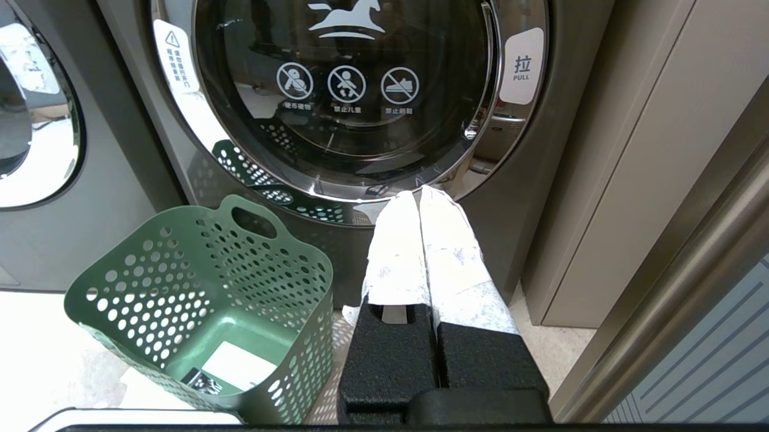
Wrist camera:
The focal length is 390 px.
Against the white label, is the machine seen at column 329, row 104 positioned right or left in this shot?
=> left
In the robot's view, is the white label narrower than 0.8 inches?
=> no
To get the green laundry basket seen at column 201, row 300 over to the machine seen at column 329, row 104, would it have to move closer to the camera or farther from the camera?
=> closer
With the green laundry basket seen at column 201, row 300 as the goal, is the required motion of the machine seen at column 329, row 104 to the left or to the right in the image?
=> left
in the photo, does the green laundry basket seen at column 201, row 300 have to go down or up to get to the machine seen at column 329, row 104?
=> up
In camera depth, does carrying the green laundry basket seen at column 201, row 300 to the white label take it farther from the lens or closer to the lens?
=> closer
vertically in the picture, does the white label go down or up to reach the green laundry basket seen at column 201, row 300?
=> down
